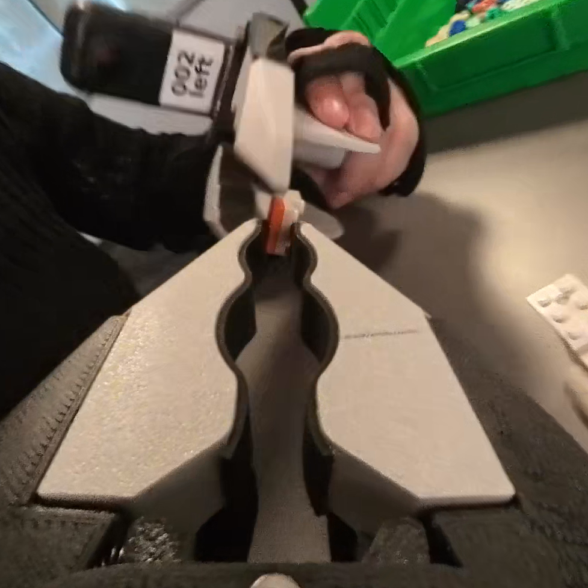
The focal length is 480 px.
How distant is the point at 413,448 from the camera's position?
0.072 m

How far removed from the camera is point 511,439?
0.243 feet

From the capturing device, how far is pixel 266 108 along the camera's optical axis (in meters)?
0.159

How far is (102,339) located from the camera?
0.091 metres

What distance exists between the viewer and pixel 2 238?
280 mm

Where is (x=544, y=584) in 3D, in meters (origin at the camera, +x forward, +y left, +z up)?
(0.058, -0.029, -0.033)

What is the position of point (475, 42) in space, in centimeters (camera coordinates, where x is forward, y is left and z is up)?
(26.5, -10.1, 14.1)

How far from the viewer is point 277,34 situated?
0.615 ft

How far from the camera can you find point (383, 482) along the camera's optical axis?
68 mm

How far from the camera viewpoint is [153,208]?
0.426 metres

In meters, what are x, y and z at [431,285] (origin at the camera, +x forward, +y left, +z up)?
(0.238, -0.066, 0.005)

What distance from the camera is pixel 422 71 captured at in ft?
0.977
